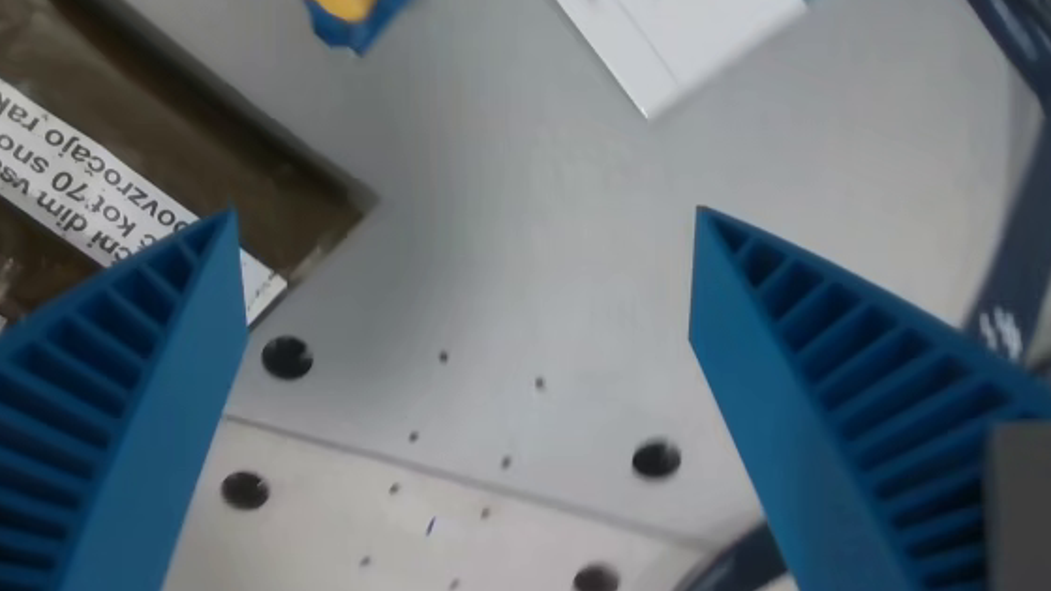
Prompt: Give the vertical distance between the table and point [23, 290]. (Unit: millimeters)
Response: 15 mm.

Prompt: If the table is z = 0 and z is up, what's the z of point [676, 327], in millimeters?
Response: 0 mm.

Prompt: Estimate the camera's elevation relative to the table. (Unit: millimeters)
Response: 342 mm.

